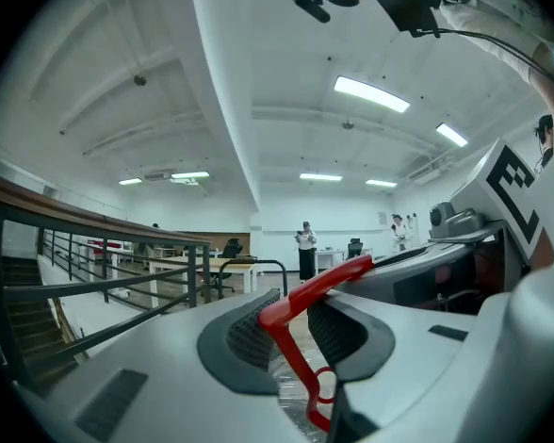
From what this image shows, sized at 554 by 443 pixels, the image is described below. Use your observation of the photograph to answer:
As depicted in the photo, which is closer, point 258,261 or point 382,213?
point 258,261

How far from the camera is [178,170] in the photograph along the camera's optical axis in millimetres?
4079

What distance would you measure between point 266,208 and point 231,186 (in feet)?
5.17

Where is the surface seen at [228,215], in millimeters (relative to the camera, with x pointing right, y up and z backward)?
(-1742, 215, -4995)

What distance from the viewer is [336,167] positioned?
164.24 inches

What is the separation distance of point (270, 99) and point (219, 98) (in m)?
1.74

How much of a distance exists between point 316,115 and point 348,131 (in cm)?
87.7

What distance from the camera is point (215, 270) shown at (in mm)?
1335

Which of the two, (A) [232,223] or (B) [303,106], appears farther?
(A) [232,223]

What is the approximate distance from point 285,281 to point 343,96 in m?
3.17

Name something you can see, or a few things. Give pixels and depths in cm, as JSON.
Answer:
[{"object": "red handle", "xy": [308, 297], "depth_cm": 8.5}]

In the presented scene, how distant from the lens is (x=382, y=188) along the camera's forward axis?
4935 mm

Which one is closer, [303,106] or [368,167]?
[303,106]

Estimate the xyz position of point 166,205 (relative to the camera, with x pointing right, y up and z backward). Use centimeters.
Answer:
(-443.3, 63.1, -495.6)

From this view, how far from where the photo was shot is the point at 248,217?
500.0 centimetres

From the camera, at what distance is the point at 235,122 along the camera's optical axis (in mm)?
1557

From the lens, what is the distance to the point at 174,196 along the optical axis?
5.01 meters

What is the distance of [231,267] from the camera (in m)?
1.37
